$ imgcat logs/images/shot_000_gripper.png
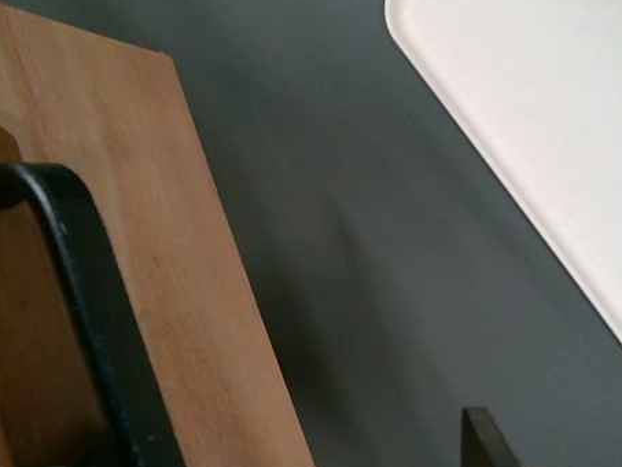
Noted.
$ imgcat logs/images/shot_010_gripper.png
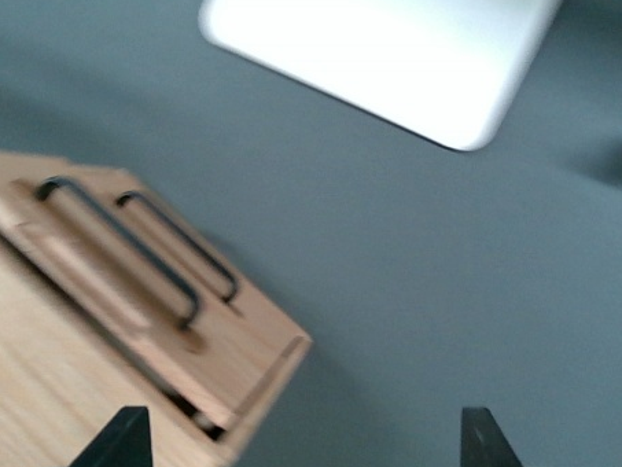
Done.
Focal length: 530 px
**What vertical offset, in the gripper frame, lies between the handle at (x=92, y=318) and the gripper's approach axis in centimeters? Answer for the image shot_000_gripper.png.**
Up: 4.2 cm

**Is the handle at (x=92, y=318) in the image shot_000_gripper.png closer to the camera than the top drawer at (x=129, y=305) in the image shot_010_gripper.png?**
Yes

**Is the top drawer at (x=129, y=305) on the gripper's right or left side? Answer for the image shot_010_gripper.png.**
Left

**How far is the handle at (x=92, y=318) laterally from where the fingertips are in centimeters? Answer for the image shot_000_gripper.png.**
Left: 3.9 cm

